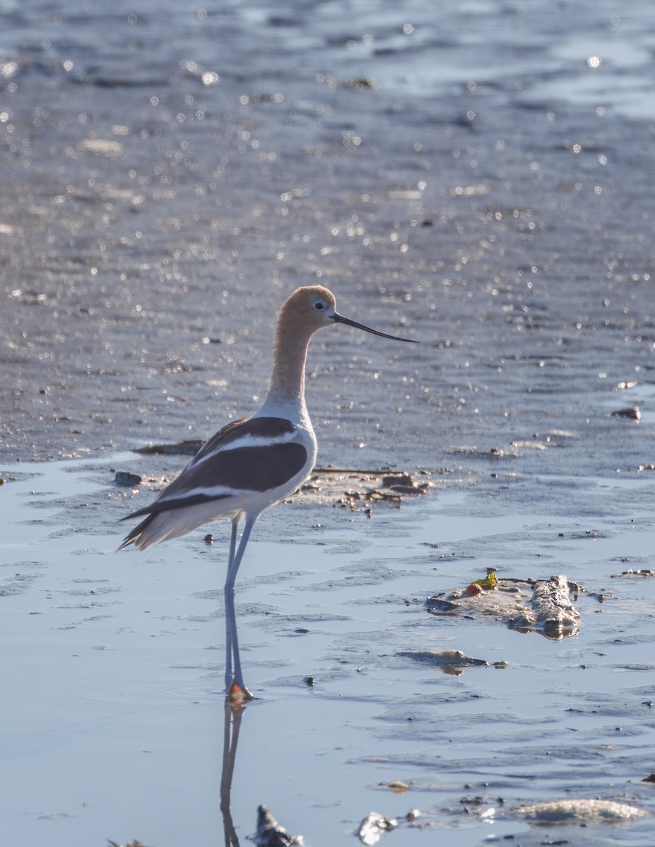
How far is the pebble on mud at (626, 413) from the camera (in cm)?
1632.8
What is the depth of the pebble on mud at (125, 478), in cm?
1403.9
